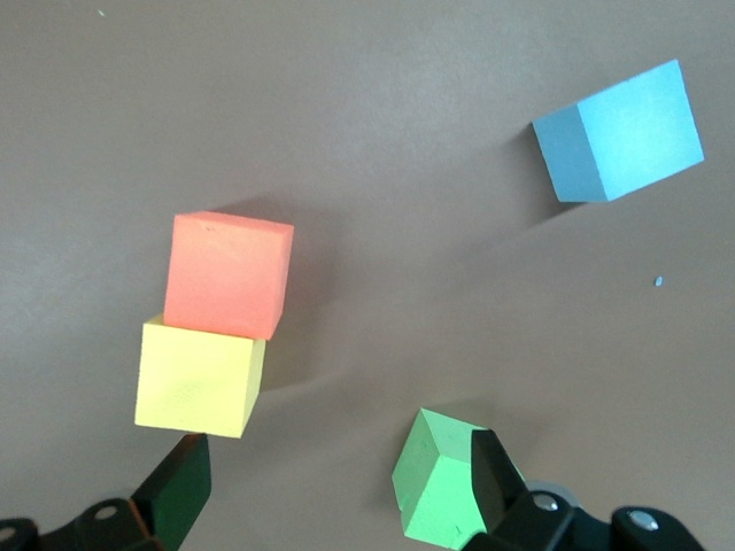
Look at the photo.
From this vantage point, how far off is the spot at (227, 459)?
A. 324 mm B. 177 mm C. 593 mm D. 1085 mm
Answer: A. 324 mm
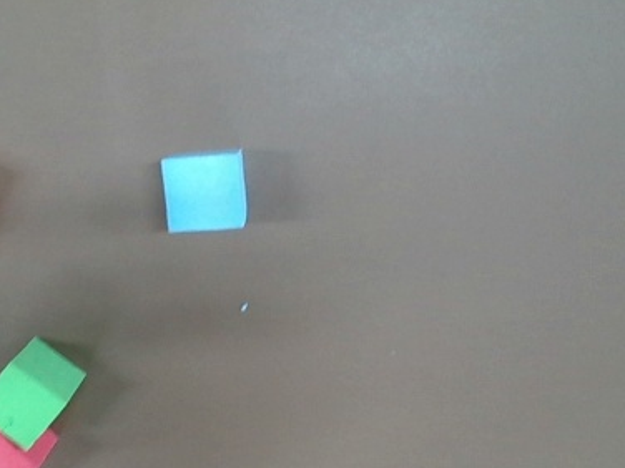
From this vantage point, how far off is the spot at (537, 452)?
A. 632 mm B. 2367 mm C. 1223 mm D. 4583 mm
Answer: A. 632 mm
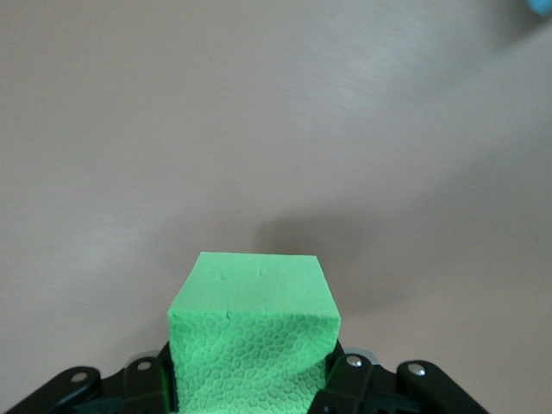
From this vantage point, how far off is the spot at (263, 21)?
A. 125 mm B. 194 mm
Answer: B. 194 mm
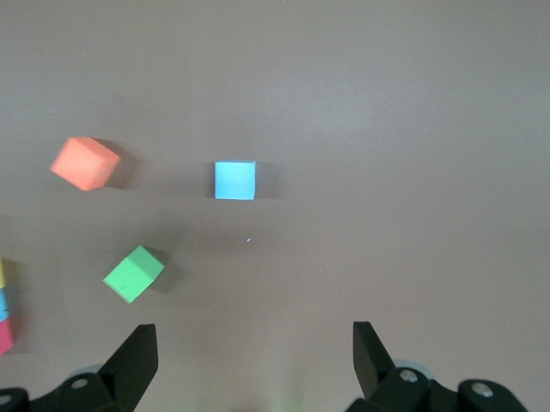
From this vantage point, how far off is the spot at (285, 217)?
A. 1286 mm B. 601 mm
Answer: B. 601 mm
